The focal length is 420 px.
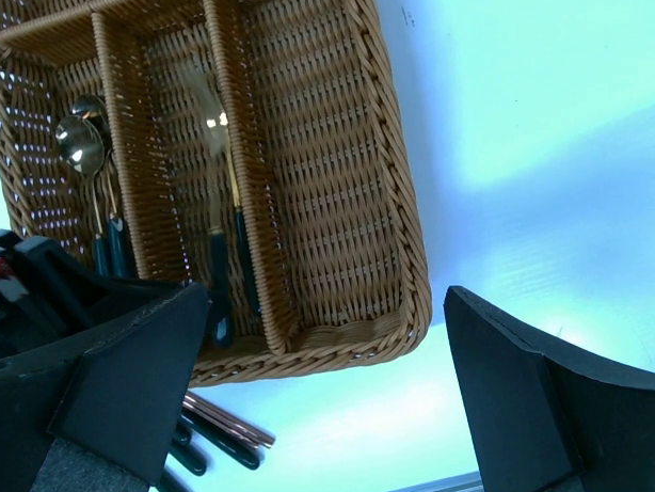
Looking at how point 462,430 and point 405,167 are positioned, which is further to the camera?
point 462,430

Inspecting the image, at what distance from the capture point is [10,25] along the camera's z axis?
0.333m

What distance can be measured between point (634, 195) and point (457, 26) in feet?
0.550

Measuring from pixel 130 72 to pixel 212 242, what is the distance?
0.140 metres

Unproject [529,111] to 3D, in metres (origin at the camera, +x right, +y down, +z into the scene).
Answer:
(0.140, -0.093, 0.283)

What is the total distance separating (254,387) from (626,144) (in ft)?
1.080

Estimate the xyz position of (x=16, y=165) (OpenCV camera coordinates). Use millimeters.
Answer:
(-233, -60, 316)

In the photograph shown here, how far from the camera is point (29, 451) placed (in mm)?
69

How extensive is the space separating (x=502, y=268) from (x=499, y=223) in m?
0.032

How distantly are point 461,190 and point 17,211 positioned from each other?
331mm

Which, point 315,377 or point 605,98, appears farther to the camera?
point 315,377

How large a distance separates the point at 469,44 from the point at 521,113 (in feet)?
0.198

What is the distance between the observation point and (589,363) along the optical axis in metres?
0.077

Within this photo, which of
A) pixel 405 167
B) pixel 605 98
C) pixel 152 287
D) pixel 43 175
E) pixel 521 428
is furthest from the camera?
pixel 43 175

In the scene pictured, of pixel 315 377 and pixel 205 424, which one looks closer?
pixel 315 377

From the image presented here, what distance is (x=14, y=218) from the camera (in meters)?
0.317

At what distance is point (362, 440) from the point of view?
0.332 meters

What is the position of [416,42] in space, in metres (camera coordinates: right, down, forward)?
(0.064, -0.146, 0.295)

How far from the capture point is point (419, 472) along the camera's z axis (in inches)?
12.75

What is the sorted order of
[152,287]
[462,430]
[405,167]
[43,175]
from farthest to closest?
[43,175] > [462,430] > [405,167] > [152,287]

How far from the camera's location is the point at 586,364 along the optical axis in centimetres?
7.6

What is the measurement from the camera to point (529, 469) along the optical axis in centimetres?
8.2

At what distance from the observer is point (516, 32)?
28.0cm
